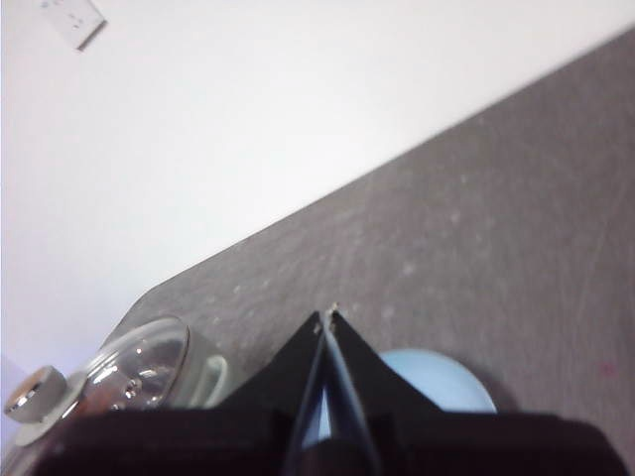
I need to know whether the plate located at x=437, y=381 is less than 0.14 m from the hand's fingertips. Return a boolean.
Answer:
false
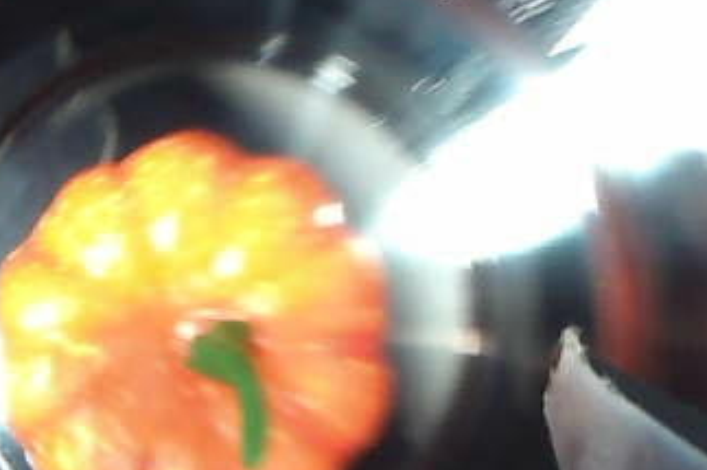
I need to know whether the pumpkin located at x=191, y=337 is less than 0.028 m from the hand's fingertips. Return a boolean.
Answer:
false
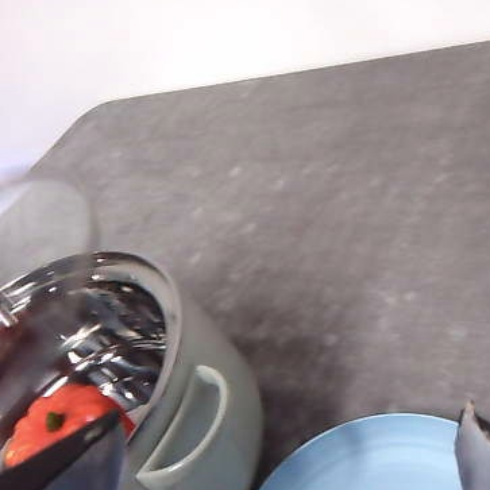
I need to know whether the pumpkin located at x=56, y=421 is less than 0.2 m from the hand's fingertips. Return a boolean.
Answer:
false
